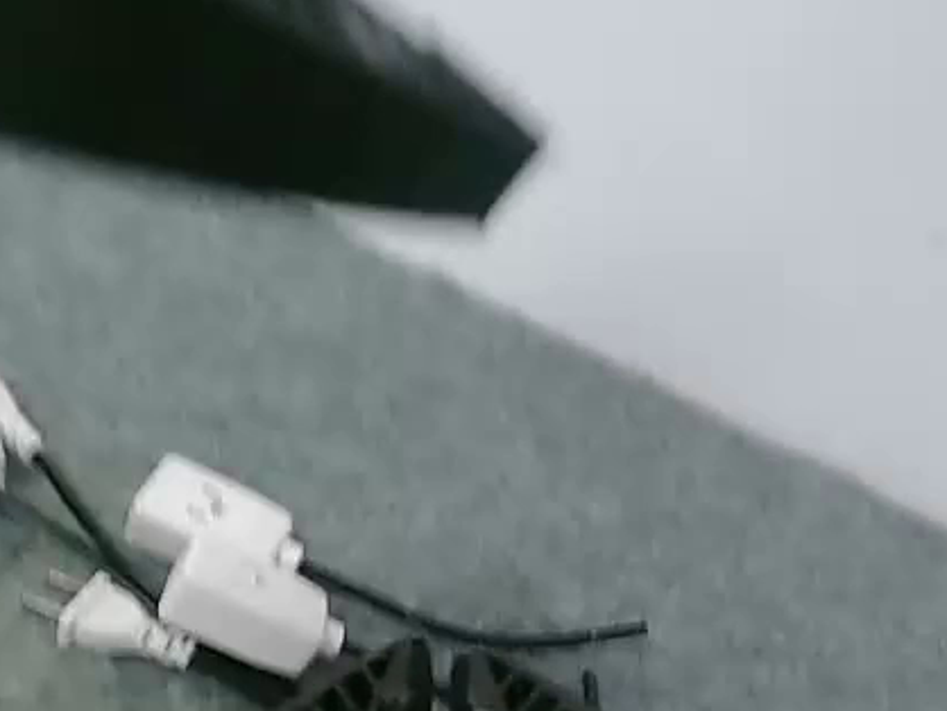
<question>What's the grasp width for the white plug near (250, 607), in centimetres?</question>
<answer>3.0 cm.</answer>
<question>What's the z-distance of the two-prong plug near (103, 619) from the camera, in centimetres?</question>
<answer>30.7 cm.</answer>
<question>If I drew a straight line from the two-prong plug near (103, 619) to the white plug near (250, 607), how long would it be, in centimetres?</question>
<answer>4.4 cm.</answer>
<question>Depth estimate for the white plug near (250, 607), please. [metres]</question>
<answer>0.308 m.</answer>
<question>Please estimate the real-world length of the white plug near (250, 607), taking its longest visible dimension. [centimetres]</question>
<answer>5.7 cm.</answer>
